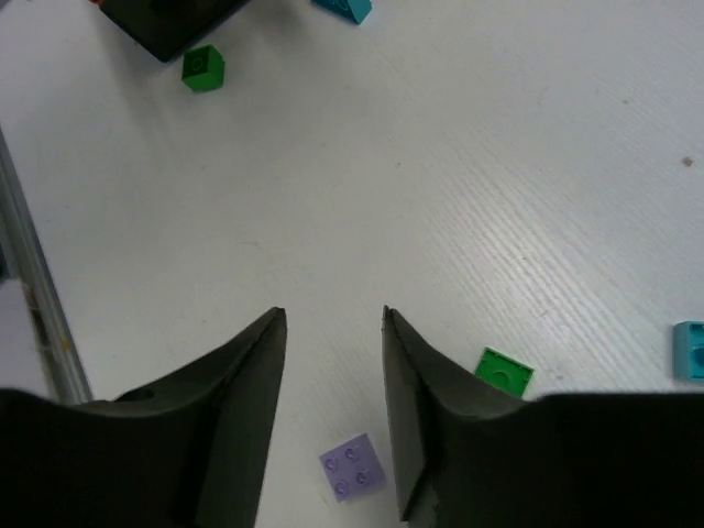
**Say the green brick at x=504, y=372 is blown rightward. Does it drift toward the edge or the middle of the image?**
The edge

**Which direction should the purple brick at x=352, y=468 be nudged, left or right, to bring it sideways toward the green brick at x=504, y=372 in the picture?**
Right

